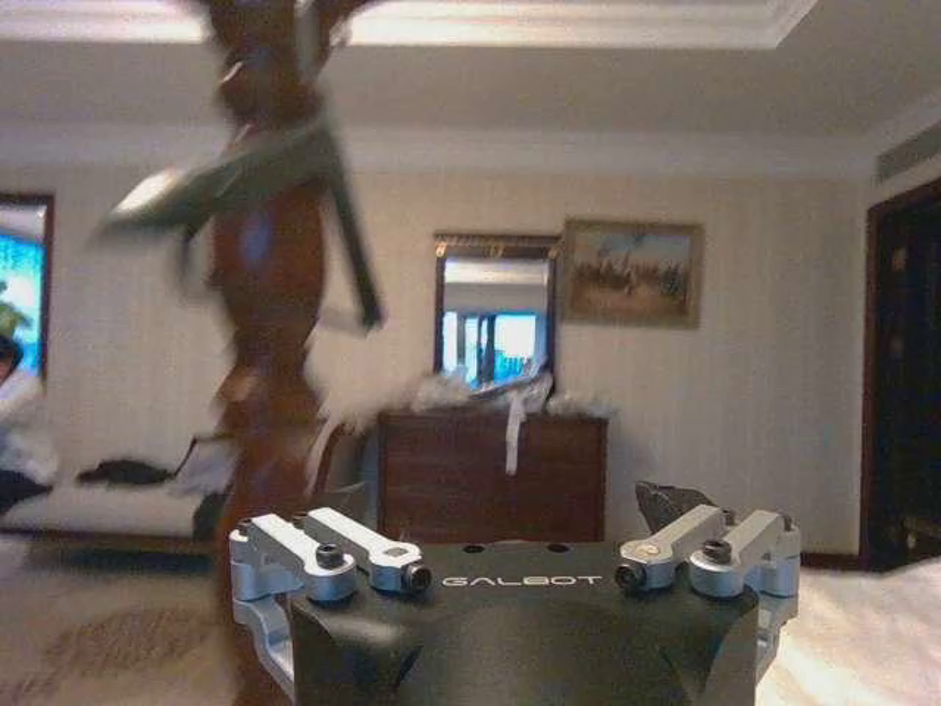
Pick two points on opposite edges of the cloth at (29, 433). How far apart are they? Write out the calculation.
Physical span ≈ 51.1 cm
Edges: (29, 374), (29, 477)
Span in the image = 477 - 374 = 103 px
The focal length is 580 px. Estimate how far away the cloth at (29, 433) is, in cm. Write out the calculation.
Depth = focal length × physical span / span in the image = 580 × 51.1 / 103 = 287.7 cm
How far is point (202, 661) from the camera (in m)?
2.142
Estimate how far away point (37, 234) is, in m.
3.597
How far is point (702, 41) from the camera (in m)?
2.465
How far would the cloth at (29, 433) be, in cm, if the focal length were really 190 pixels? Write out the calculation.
Depth = focal length × physical span / span in the image = 190 × 51.1 / 103 = 94.3 cm
